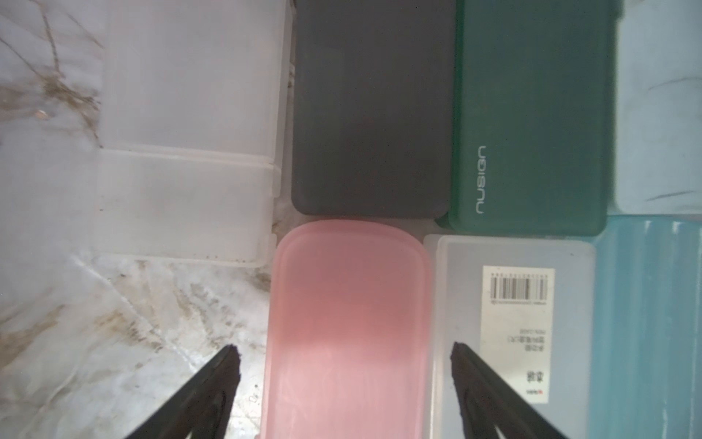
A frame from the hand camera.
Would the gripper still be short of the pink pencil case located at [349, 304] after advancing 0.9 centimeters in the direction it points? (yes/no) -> Yes.
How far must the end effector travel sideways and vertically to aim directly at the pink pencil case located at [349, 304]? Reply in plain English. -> The offset is 0.1 centimeters right and 0.5 centimeters up.
